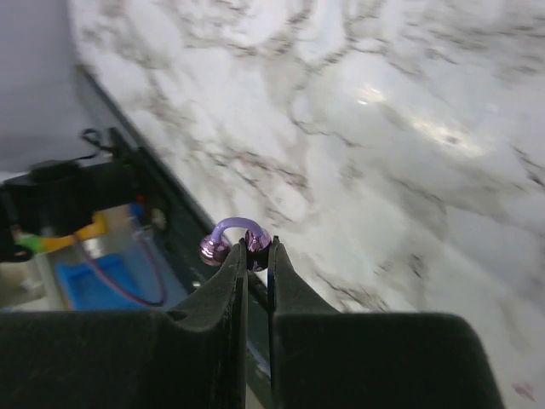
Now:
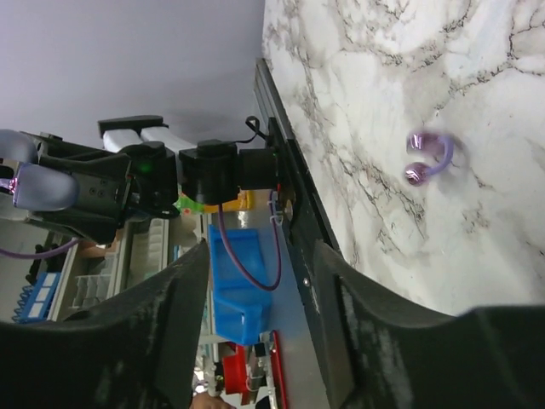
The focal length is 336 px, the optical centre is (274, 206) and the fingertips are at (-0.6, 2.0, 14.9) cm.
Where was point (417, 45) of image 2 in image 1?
[267, 37]
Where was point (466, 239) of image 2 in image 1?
[347, 191]
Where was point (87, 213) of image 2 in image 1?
out of view
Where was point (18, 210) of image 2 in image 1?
out of view
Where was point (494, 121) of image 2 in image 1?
[348, 92]
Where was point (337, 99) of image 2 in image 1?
[192, 95]
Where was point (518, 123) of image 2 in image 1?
[367, 91]
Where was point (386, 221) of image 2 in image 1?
[271, 199]
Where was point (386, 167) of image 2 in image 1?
[260, 150]
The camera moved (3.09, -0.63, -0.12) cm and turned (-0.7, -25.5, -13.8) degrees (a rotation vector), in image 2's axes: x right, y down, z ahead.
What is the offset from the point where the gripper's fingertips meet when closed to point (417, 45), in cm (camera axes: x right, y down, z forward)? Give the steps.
In image 1: (267, 37)
Lens distortion: small
With the camera's turn undone = (267, 37) rotated by (0.7, 25.5, 13.8) degrees = (474, 33)
Disparity in x = 474 − 417 = 57 px
Pixels from centre = 474 − 274 = 200 px
Depth = (focal length × move right − pixels from centre × move ahead) ÷ disparity = (336 × 3.09 − 200 × (-0.12)) ÷ 57 = (1038.24 − (-24)) ÷ 57 = 1062.24 ÷ 57 = 18.6 cm
Right of the camera = (x − centre x) × depth ÷ focal length = (417 − 274) × 18.6 ÷ 336 = 7.9 cm
Down from the camera = (y − centre y) × depth ÷ focal length = (45 − 206) × 18.6 ÷ 336 = -8.9 cm
Offset = (right, down, depth) − fingertips = (7.9, -8.9, 18.6) − (-0.6, 2.0, 14.9) = (8.5, -10.9, 3.7) cm
Between the fingers? no
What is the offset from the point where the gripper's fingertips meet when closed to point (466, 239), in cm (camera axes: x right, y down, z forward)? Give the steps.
In image 1: (347, 191)
Lens distortion: small
With the camera's turn undone = (347, 191) rotated by (0.7, 25.5, 13.8) degrees = (535, 226)
Disparity in x = 535 − 466 = 69 px
Pixels from centre = 535 − 274 = 261 px
Depth = (focal length × move right − pixels from centre × move ahead) ÷ disparity = (336 × 3.09 − 261 × (-0.12)) ÷ 69 = (1038.24 − (-31.32)) ÷ 69 = 1069.56 ÷ 69 = 15.5 cm
Right of the camera = (x − centre x) × depth ÷ focal length = (466 − 274) × 15.5 ÷ 336 = 8.9 cm
Down from the camera = (y − centre y) × depth ÷ focal length = (239 − 206) × 15.5 ÷ 336 = 1.5 cm
Offset = (right, down, depth) − fingertips = (8.9, 1.5, 15.5) − (-0.6, 2.0, 14.9) = (9.5, -0.5, 0.6) cm
Between the fingers? no
